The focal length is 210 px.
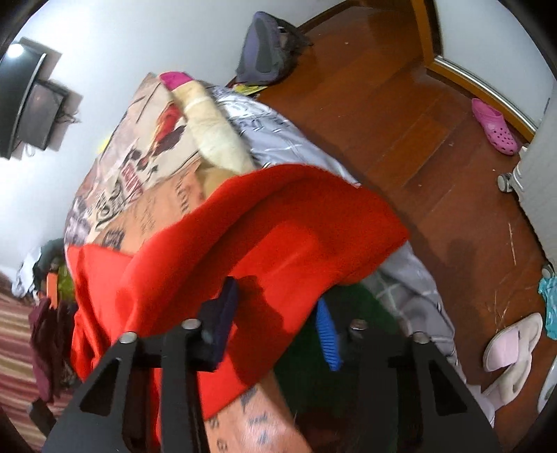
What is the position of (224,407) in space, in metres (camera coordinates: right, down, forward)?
(-0.024, 0.091, 0.080)

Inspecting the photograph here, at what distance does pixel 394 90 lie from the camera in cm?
59.4

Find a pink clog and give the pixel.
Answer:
(494, 125)

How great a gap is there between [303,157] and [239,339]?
0.966 ft

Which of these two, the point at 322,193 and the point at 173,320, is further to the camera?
the point at 322,193

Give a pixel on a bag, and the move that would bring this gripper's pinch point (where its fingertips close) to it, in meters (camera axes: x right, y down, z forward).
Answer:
(268,52), offset (-0.013, -0.934, 0.677)

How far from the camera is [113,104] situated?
0.82 m

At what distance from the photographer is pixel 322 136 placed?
727 mm

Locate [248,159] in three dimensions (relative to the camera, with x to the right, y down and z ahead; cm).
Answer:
(-3.3, -10.4, 30.0)

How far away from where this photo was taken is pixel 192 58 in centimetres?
86.9

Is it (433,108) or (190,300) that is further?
(433,108)

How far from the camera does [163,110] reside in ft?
1.34

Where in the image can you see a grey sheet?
(411, 279)

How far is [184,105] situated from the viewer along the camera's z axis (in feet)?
1.32

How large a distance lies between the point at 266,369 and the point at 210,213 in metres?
0.09

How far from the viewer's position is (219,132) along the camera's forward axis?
0.33m

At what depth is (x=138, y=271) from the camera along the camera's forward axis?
10.1 cm

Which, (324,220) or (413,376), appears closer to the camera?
(413,376)

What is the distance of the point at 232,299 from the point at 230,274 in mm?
25

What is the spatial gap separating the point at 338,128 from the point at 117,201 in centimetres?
73.6
